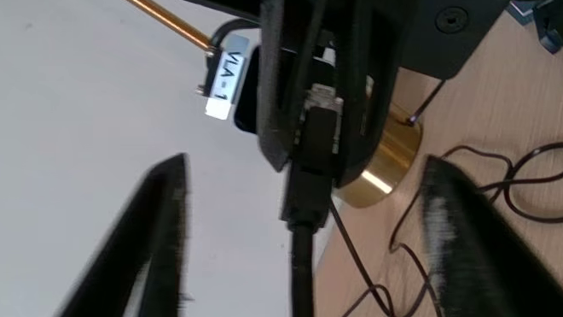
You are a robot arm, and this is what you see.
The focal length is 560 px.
What's the camera's distance to the spot at (91,85)?
about 54.2 cm
Need depth of the spot at (222,192) from the camera.
about 57.1 cm
From the camera's point of view, is the spot at (560,142) more than 22 cm away?
yes
Depth to the spot at (344,137), please.
about 16.0 cm
Let me know the depth of the spot at (66,164).
about 51.6 cm
